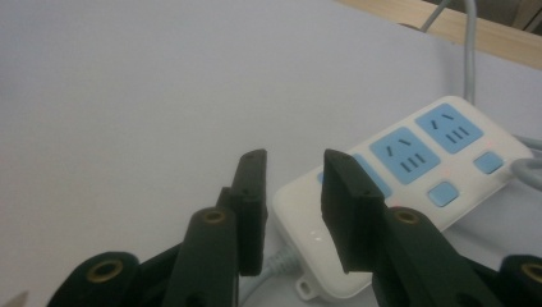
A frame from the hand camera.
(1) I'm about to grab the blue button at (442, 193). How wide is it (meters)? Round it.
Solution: 0.01 m
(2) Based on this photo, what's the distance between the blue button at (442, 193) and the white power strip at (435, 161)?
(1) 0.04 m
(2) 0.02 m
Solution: (2)
